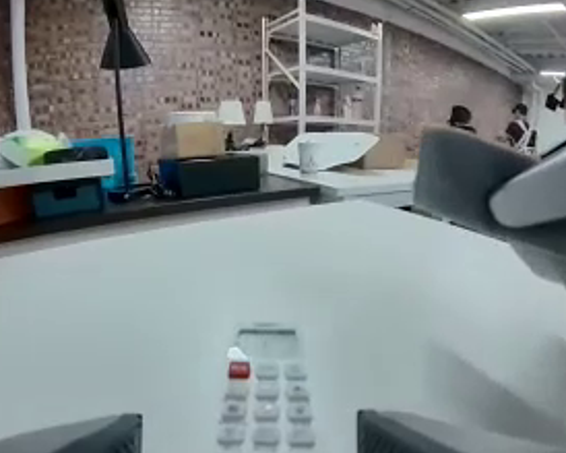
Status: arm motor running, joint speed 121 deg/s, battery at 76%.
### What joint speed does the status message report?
The reported joint speed is 121 deg/s.

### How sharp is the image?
Somewhat soft and blurry.

### The spot at x=129, y=209 and the spot at x=79, y=106: how much farther off is the second one? In mm, please.
About 1459 millimeters

### does the white remote control @ x=265, y=443 exceed 50 millimeters in distance from the camera
Yes

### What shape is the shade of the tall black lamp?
The black lamp's shade is shaped like a cone.

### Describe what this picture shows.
A white calculator-like device with a keypad and one red button lies on a white table between gripper fingers, with a tiled wall, a black lamp, white shelving and people in the background.

